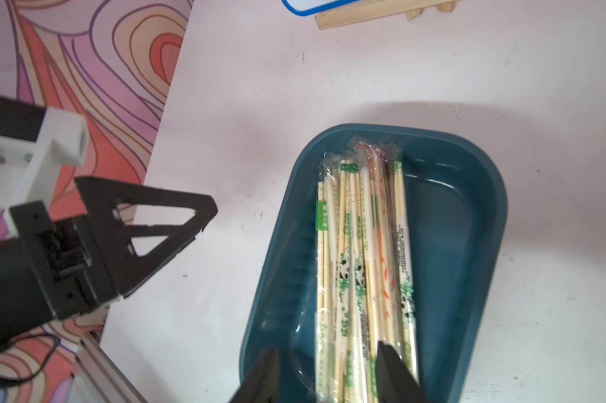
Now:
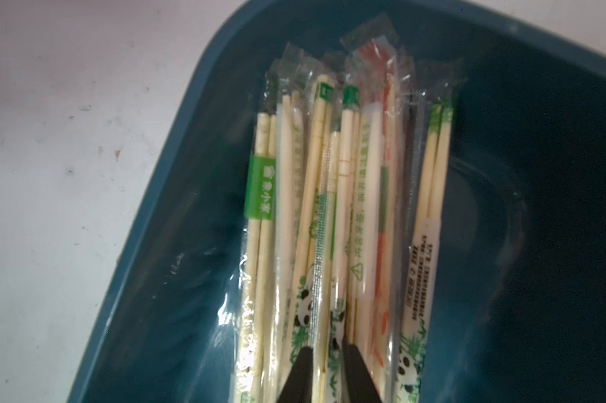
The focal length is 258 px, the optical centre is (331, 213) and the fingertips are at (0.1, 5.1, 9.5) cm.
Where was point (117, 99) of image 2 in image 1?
[261, 189]
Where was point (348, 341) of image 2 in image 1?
[364, 282]
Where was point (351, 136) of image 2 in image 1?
[354, 184]
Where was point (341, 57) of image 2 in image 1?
[349, 150]
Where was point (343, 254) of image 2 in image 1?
[358, 238]
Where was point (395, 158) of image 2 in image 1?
[379, 189]
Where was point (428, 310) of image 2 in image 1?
[409, 265]
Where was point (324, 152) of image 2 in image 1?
[347, 193]
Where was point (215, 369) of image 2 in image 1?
[308, 312]
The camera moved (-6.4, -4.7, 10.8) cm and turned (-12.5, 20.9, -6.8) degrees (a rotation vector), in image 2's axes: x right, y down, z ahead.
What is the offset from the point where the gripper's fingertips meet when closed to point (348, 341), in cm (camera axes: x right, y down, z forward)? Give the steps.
Match in image 1: (364, 282)
Lens distortion: small
Corrected for the turn = (364, 282) rotated by (12.5, -20.9, 6.8) degrees = (264, 222)
Shift in y = 222 - 341 = -119 px
Pixels from centre = 222 - 213 = 9 px
Depth = (focal length * move down - pixels from centre * move ahead) / shift = (258 * (-4.7) - 9 * 10.8) / (-119) = (-1212.6 - 97.2) / (-119) = -1309.8 / (-119) = 11.0 cm
Right of the camera ~ 0.7 cm
Down from the camera ~ 5.1 cm
Offset = (right, down, depth) - fingertips = (0.7, 5.1, 11.0) - (0.1, 5.1, 9.5) = (0.6, 0.0, 1.5) cm
Between the fingers? maybe
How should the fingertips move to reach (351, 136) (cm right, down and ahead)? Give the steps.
Match in image 1: (354, 184)
Lens distortion: small
Corrected for the turn = (354, 184) rotated by (12.5, -20.9, 6.8) degrees = (264, 119)
Shift in x = 264 - 351 = -87 px
Pixels from centre = 264 - 331 = -67 px
Depth = (focal length * move right - pixels from centre * move ahead) / shift = (258 * (-6.4) - (-67) * 10.8) / (-87) = (-1651.2 - (-723.6)) / (-87) = -927.6 / (-87) = 10.7 cm
Right of the camera ~ 0.8 cm
Down from the camera ~ -3.0 cm
Offset = (right, down, depth) - fingertips = (0.8, -3.0, 10.7) - (0.1, 5.1, 9.5) = (0.7, -8.1, 1.2) cm
Between the fingers? no
